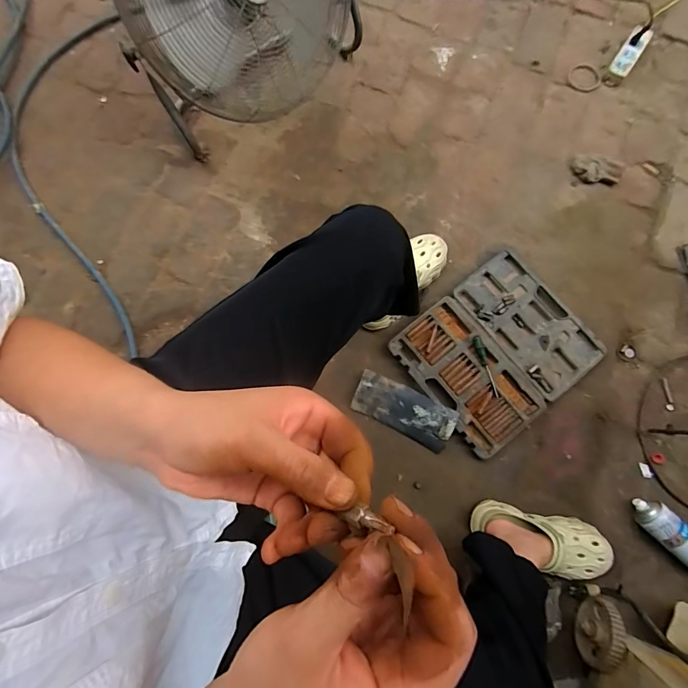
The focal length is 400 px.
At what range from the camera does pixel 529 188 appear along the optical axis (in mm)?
1043

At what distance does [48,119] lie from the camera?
42.07 inches

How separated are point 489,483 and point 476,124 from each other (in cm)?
90.9

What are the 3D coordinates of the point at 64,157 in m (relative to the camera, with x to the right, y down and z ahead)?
(-0.728, -0.486, 1.049)

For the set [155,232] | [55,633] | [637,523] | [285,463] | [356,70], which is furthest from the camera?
[356,70]

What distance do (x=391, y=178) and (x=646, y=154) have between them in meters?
0.665

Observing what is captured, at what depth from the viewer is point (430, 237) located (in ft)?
3.095

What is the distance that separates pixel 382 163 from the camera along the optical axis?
3.443 feet

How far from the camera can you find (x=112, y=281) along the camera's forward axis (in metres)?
0.974

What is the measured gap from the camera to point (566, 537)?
799 millimetres

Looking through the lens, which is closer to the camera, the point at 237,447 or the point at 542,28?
the point at 237,447

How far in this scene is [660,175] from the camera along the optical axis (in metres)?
1.034

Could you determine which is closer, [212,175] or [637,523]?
[637,523]

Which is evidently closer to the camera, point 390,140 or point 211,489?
point 211,489

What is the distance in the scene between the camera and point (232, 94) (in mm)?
1087

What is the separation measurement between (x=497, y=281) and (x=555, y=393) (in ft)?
0.946

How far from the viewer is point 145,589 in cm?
28.4

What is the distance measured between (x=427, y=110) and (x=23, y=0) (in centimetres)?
119.7

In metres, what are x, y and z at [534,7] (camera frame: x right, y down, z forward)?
(0.547, -0.965, 1.157)

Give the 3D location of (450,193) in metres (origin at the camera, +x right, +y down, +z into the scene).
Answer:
(0.275, -0.388, 1.036)

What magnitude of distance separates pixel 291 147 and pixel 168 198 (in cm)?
34.9

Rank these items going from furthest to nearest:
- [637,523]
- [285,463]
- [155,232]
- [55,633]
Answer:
[155,232]
[637,523]
[55,633]
[285,463]

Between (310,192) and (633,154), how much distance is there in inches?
33.17
